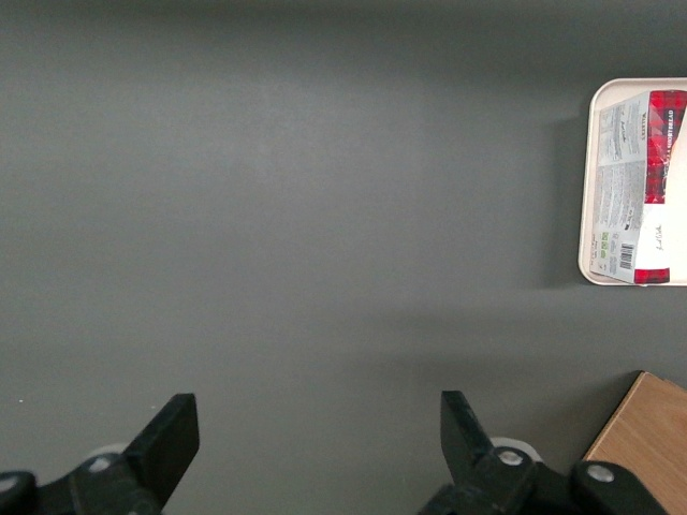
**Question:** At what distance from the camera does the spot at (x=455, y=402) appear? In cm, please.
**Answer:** 13.5 cm

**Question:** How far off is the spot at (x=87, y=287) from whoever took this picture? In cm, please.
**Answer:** 60.0 cm

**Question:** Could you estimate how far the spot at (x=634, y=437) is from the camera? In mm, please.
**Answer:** 544 mm

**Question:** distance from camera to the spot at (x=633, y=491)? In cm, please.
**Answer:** 9.0 cm

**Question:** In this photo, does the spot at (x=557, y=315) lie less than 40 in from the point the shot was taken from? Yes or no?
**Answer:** yes

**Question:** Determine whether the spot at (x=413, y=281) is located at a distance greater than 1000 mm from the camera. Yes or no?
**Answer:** no

